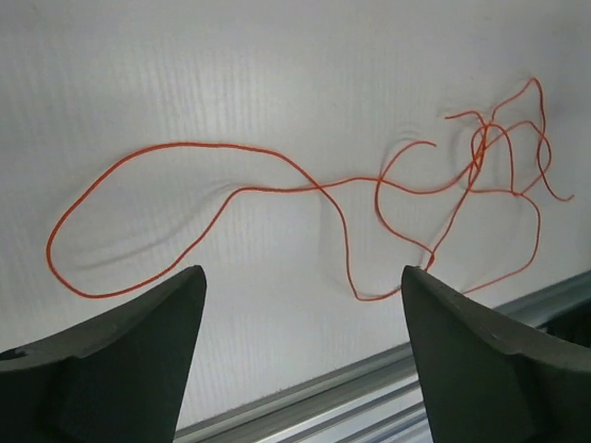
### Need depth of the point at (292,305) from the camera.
Approx. 30.3 cm

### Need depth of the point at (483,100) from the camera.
Approx. 32.8 cm

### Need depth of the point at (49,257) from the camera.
Approx. 22.3 cm

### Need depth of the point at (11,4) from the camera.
Approx. 18.6 cm

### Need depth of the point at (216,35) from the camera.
Approx. 22.7 cm

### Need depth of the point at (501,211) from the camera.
Approx. 37.8 cm

